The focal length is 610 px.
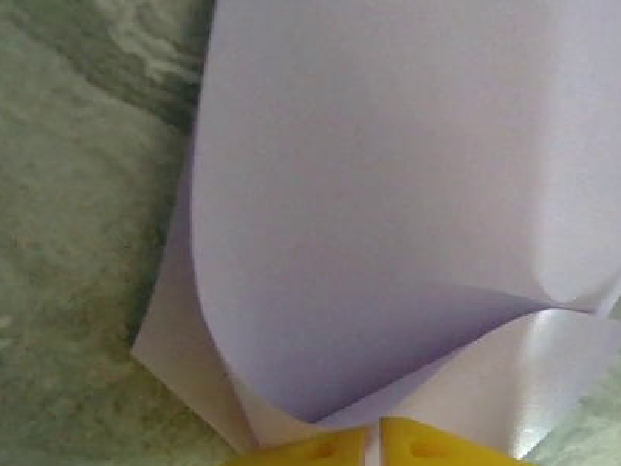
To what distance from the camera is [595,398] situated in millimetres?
155

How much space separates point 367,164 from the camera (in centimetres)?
6.7

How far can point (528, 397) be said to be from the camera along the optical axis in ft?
0.391

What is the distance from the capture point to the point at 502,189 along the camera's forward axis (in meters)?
0.083

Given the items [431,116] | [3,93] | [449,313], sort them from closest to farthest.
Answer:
[3,93] < [431,116] < [449,313]

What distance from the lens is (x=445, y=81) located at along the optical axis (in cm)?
6.6

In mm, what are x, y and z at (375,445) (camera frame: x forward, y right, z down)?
(87, 9, 30)

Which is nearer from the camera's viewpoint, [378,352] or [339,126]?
[339,126]

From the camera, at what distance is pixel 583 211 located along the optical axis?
0.099m

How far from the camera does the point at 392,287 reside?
81 mm

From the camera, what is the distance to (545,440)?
0.495ft

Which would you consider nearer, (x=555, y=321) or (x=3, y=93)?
(x=3, y=93)

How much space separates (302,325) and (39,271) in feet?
0.105

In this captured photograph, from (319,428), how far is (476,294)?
31 millimetres

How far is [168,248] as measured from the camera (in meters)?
0.058

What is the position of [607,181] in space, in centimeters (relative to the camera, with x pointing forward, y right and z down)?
(9.8, 5.0, -0.9)

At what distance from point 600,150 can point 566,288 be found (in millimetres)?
29

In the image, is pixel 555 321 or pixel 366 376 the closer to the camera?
pixel 366 376

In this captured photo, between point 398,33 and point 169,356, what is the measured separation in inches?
1.61

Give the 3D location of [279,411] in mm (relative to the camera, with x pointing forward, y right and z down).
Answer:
(79, -4, 23)

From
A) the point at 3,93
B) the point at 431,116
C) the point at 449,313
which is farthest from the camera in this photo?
the point at 449,313

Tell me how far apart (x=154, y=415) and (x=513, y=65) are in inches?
2.29
